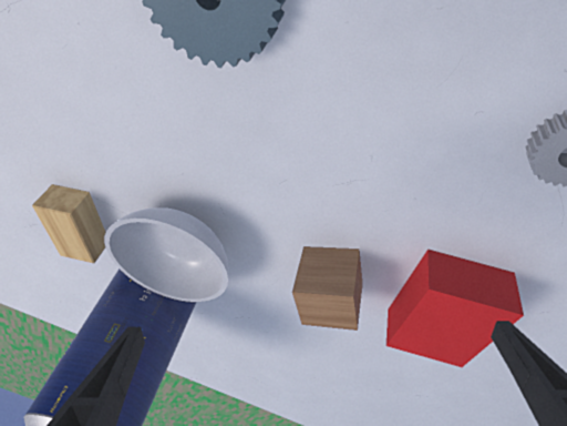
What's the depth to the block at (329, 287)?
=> 0.227 m
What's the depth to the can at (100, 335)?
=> 0.256 m
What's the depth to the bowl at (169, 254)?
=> 0.285 m
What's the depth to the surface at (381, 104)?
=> 0.175 m
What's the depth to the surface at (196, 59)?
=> 0.180 m
